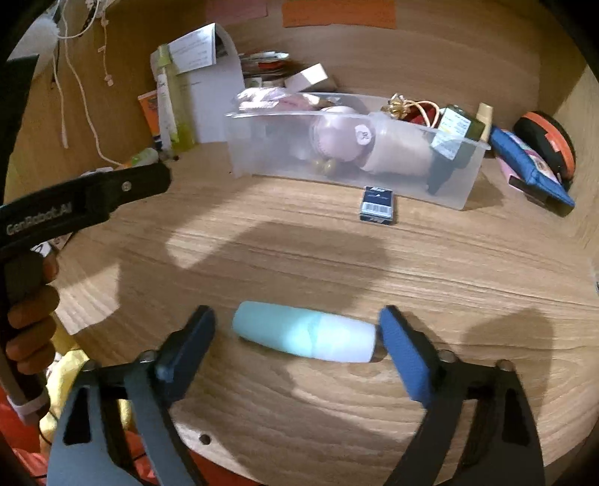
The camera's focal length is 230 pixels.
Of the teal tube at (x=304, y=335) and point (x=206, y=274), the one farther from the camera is point (x=206, y=274).
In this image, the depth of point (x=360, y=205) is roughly 0.198 meters.
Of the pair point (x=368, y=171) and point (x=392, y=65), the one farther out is point (x=392, y=65).
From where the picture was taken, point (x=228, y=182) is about 0.249 meters away.
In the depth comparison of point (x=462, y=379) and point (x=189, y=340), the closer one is point (x=462, y=379).
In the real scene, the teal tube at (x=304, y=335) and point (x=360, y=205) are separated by 0.135 meters, point to point.
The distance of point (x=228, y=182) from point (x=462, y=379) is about 0.265 meters.
